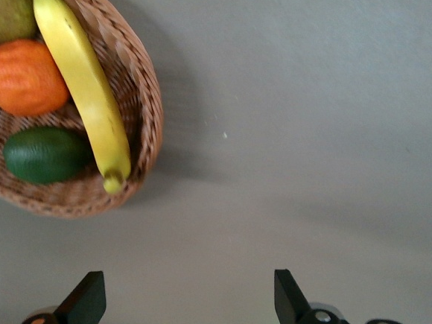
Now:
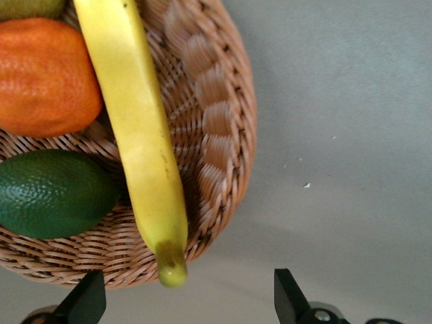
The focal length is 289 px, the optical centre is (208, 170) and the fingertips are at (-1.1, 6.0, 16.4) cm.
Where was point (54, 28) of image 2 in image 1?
[30, 46]
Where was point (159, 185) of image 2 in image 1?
[108, 138]
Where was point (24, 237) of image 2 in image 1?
[31, 186]
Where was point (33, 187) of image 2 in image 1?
[30, 147]
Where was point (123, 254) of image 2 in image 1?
[98, 193]
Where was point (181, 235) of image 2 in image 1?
[124, 168]
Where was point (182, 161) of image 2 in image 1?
[131, 125]
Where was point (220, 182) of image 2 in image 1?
[145, 133]
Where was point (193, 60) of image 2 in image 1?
[123, 56]
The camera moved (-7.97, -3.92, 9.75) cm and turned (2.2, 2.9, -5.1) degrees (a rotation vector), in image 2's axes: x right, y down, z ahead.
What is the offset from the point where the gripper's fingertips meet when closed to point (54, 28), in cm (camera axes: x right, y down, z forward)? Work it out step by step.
In image 1: (30, 46)
Lens distortion: small
Corrected for the turn = (30, 46) rotated by (-2.2, -2.9, 5.1) degrees = (24, 39)
Parallax in x = 24 - 54 = -30 px
Pixels from centre = 24 - 208 = -184 px
Depth = (focal length * move right - pixels from centre * move ahead) / parallax = (289 * (-7.97) - (-184) * 9.75) / (-30) = (-2303.33 - (-1794)) / (-30) = -509.33 / (-30) = 17.0 cm
Right of the camera ~ -9.2 cm
Down from the camera ~ -8.5 cm
Offset = (right, down, depth) - fingertips = (-9.2, -8.5, 17.0) - (-1.1, 6.0, 16.4) = (-8.1, -14.5, 0.6) cm
Between the fingers? no
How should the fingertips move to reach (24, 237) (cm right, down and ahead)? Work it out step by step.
In image 1: (31, 186)
Lens distortion: small
Corrected for the turn = (31, 186) rotated by (-2.2, -2.9, 5.1) degrees = (9, 181)
Parallax in y = 181 - 237 = -56 px
Pixels from centre = 181 - 170 = 11 px
Depth = (focal length * move down - pixels from centre * move ahead) / parallax = (289 * (-3.92) - 11 * 9.75) / (-56) = (-1132.88 - 107.25) / (-56) = -1240.13 / (-56) = 22.1 cm
Right of the camera ~ -14.2 cm
Down from the camera ~ 5.2 cm
Offset = (right, down, depth) - fingertips = (-14.2, 5.2, 22.1) - (-1.1, 6.0, 16.4) = (-13.1, -0.8, 5.7) cm
Between the fingers? no
